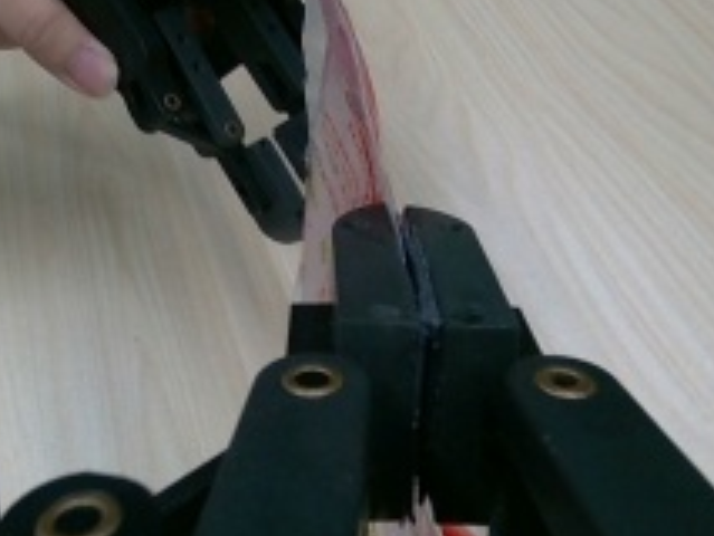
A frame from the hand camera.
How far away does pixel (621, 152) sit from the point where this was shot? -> Pixel (621, 152) lies at roughly 0.359 m from the camera.
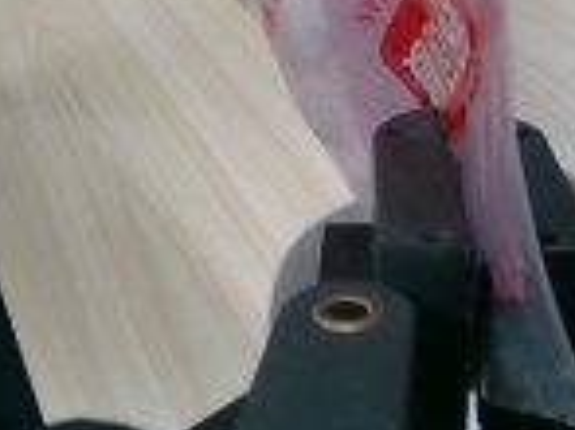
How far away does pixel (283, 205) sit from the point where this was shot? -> Pixel (283, 205) lies at roughly 0.343 m from the camera.
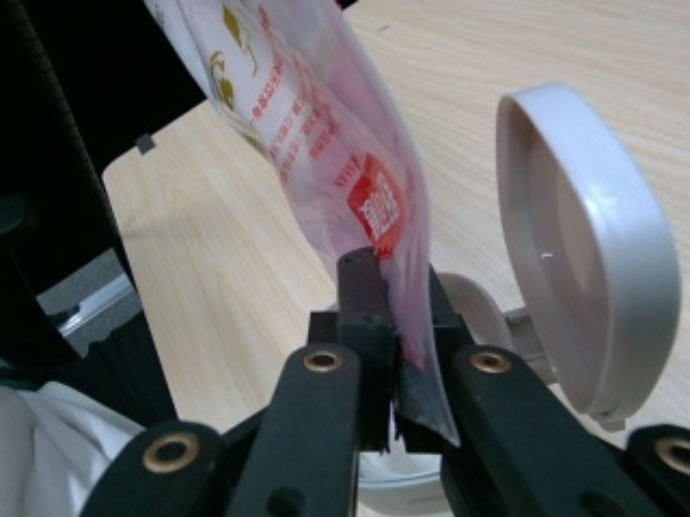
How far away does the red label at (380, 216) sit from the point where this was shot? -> The red label at (380, 216) lies at roughly 0.101 m from the camera.
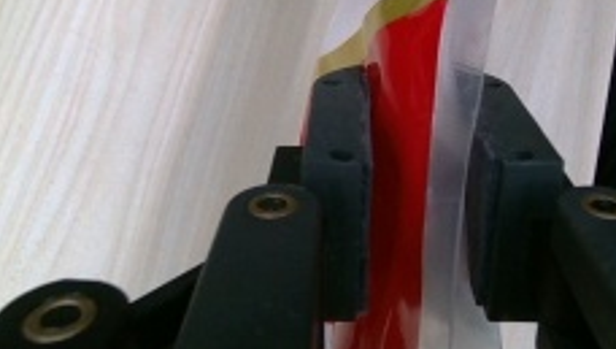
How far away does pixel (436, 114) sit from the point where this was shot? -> Pixel (436, 114) lies at roughly 0.088 m from the camera.
